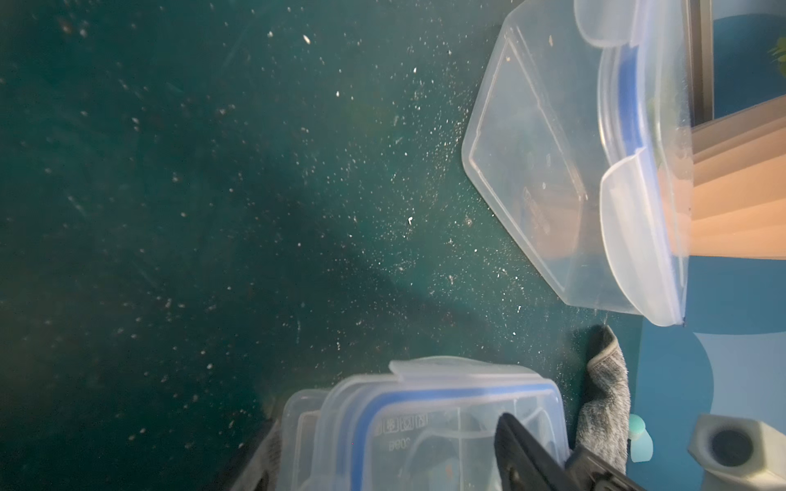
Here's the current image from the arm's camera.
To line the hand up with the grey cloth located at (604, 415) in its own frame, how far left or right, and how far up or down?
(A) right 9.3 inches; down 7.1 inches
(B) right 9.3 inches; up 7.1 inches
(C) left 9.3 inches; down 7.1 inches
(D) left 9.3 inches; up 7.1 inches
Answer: (A) right 9.3 inches; down 7.1 inches
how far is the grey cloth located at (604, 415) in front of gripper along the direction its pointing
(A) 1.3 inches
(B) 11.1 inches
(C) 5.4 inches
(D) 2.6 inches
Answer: (C) 5.4 inches
